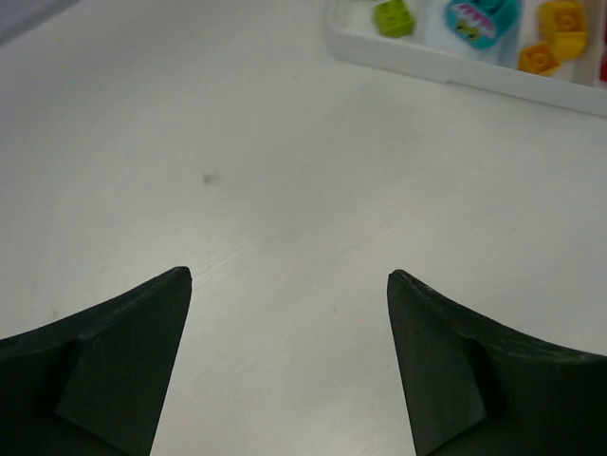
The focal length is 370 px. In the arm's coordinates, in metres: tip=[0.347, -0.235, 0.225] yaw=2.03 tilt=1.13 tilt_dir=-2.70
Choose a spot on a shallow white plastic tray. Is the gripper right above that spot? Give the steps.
Shallow white plastic tray: pixel (431, 54)
Where the gripper would land: (289, 304)
Gap right in the image: about 0.135 m
Gap up in the image: about 0.232 m
Image right, in the arm's axes = (cos(yaw), sin(yaw)) = (cos(2.03), sin(2.03)) = (-0.443, 0.896)
Image up, in the arm's axes = (-sin(yaw), cos(yaw)) = (-0.896, -0.443)
Move = gap right * image right + gap up * image up = 0.135 * (-0.443, 0.896) + 0.232 * (-0.896, -0.443) = (-0.268, 0.018) m
Target = tip + move = (0.347, -0.235) + (-0.268, 0.018) = (0.079, -0.217) m
Distance to move = sqrt((-0.268)^2 + 0.018^2) = 0.269 m
Lined up (within 0.02 m)? 0.269 >= 0.02, so no
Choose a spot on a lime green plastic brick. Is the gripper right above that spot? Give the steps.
Lime green plastic brick: pixel (395, 21)
Where the gripper would land: (289, 304)
Gap right in the image: about 0.106 m
Gap up in the image: about 0.280 m
Image right, in the arm's axes = (cos(yaw), sin(yaw)) = (cos(2.03), sin(2.03)) = (-0.443, 0.896)
Image up, in the arm's axes = (-sin(yaw), cos(yaw)) = (-0.896, -0.443)
Move = gap right * image right + gap up * image up = 0.106 * (-0.443, 0.896) + 0.280 * (-0.896, -0.443) = (-0.298, -0.029) m
Target = tip + move = (0.347, -0.235) + (-0.298, -0.029) = (0.049, -0.264) m
Distance to move = sqrt((-0.298)^2 + (-0.029)^2) = 0.299 m
Lined up (within 0.02 m)? 0.299 >= 0.02, so no
